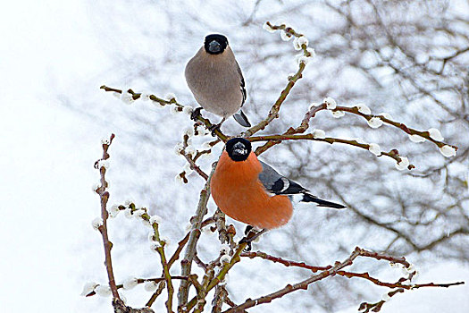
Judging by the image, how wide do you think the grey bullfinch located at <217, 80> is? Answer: My estimate is 5.5 centimeters.
